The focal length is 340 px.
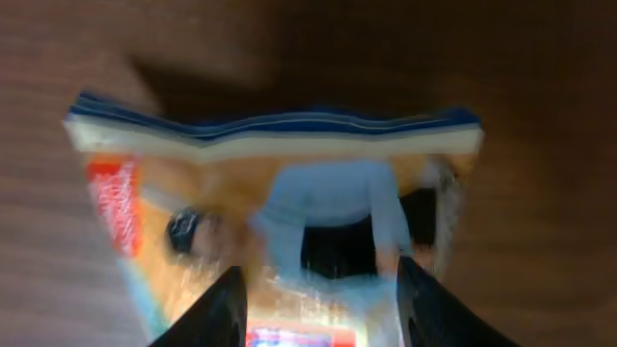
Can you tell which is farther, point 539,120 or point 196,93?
point 539,120

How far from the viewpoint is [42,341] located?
0.15 metres

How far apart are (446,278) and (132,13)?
0.18m

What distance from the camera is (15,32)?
12.6cm

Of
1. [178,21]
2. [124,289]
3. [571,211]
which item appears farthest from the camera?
[571,211]

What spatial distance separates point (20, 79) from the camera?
0.424ft

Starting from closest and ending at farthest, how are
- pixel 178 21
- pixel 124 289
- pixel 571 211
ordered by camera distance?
pixel 178 21 < pixel 124 289 < pixel 571 211

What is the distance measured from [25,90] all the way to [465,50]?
180 mm

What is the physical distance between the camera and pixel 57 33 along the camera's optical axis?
0.13 metres

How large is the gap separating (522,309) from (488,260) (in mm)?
39

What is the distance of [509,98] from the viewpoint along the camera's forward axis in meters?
0.16

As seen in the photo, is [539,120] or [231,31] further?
[539,120]

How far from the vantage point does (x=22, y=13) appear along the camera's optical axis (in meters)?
0.12

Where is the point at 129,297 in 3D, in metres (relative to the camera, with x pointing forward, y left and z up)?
(0.154, 0.080, -0.055)

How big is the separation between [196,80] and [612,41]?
190 mm

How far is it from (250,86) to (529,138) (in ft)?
0.44

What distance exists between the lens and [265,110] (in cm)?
14.3

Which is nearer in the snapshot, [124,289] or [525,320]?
[124,289]

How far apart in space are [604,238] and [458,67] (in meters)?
0.13

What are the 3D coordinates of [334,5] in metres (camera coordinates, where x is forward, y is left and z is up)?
(0.137, -0.011, 0.068)

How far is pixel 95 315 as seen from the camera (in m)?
0.15

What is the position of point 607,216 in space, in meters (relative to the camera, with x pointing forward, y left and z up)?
(0.177, -0.158, -0.022)

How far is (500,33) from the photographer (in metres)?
0.15
